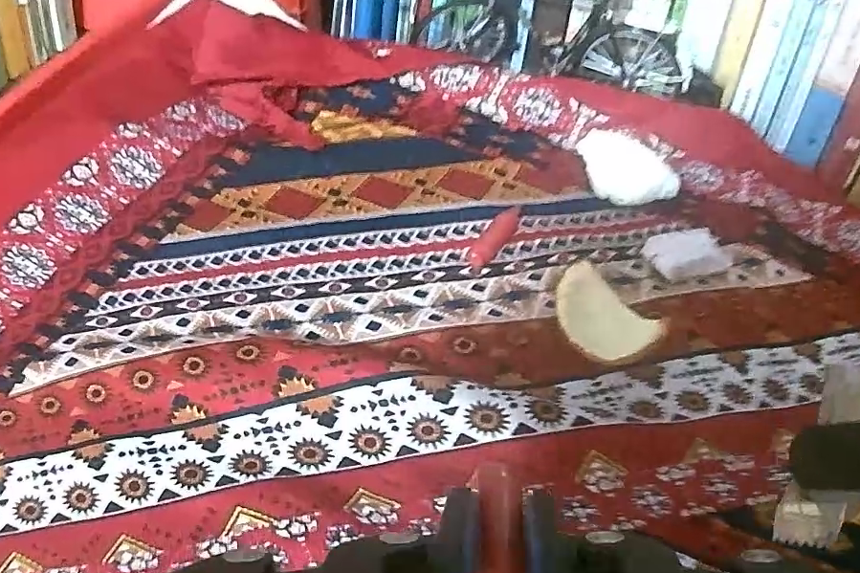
**Sliding a ruler held flat across the picture from its bottom edge upward, which of the crumpled white tissue seen at <624, 166> or the pale curved peel seen at <606, 323> does the ruler reach first?**
the pale curved peel

**Suppose the red strip seen at <493, 235> stays put and the folded checked tissue seen at <686, 253> is blown away from it. Would the folded checked tissue seen at <686, 253> drift to the right in the photo?**
yes

**If a robot correctly reported which side of the crumpled white tissue seen at <624, 166> the red strip seen at <493, 235> is on, what did it report, right or left?**
left

**Would swinging the camera left bring the pale curved peel seen at <606, 323> closer to the middle of the image?**
no

